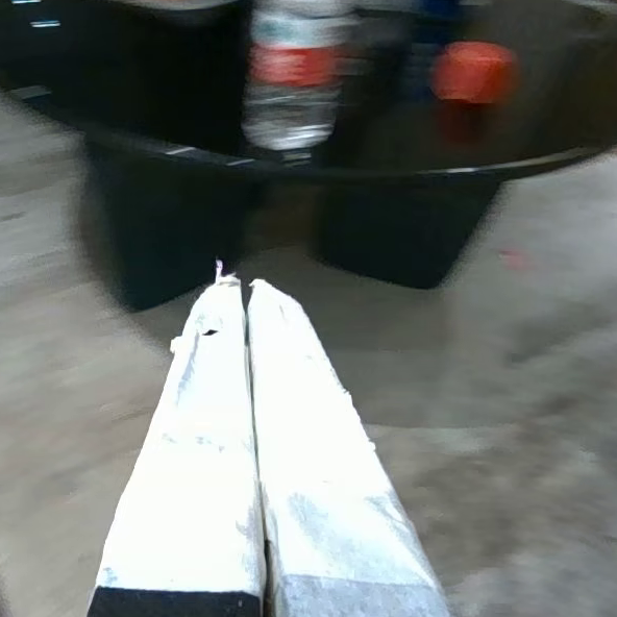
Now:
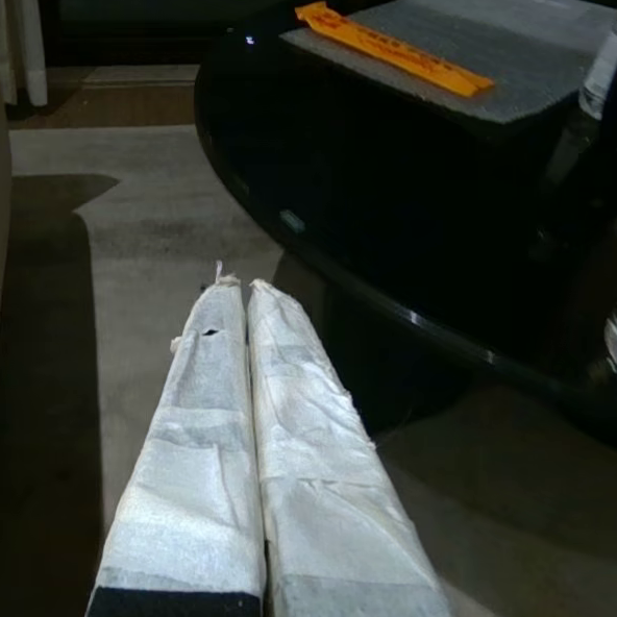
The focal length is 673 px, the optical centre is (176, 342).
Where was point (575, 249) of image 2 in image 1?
[242, 82]
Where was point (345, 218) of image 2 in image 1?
[71, 85]
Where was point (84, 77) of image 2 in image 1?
out of view
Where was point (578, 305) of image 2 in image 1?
[240, 113]
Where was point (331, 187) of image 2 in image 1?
[60, 67]
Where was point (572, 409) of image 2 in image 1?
[232, 172]
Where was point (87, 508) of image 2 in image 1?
out of view
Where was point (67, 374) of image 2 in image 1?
out of view
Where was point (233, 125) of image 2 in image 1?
out of view
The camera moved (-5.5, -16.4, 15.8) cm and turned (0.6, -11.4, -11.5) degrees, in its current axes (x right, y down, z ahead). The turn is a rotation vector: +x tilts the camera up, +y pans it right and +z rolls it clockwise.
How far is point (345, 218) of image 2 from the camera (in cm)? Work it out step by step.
Match in image 1: (71, 85)
Lens distortion: small
Without the rotation = (71, 85) rotated by (-0.6, 11.4, 11.5) degrees = (257, 92)
Disparity in y = 92 - 218 = -126 px
Pixels from centre = 92 - 342 = -250 px
Depth = (focal length · move down - pixels from centre · move ahead) / disparity = (673 · (-16.4) - (-250) · 15.8) / (-126) = (-11037.2 - (-3950)) / (-126) = -7087.2 / (-126) = 56.2 cm
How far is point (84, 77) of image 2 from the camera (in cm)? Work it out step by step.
Match in image 1: out of view, so can't triangulate
Depth by eye ≈ 176.5 cm
